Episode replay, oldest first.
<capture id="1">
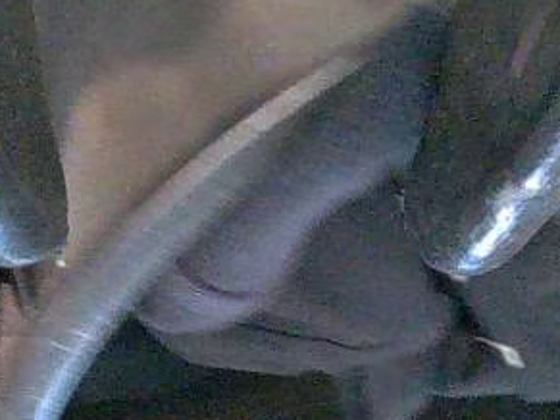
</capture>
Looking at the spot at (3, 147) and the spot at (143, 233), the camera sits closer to the spot at (3, 147).
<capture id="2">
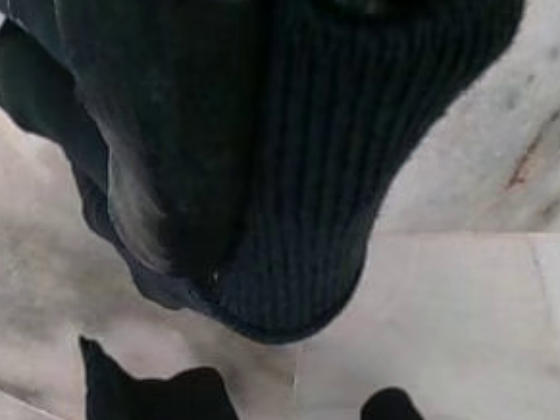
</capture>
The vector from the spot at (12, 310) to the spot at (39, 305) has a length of 2.4cm.
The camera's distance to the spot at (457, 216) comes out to 76.7cm.
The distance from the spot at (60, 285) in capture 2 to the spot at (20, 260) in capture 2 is 4.1cm.
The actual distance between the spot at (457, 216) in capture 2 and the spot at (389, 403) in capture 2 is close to 21.9cm.
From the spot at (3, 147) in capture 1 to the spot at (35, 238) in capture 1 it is 2.0cm.
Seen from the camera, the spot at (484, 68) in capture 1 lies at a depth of 8.3cm.
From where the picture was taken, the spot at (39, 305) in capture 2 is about 67.7cm away.
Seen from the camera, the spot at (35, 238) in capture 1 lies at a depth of 9.0cm.
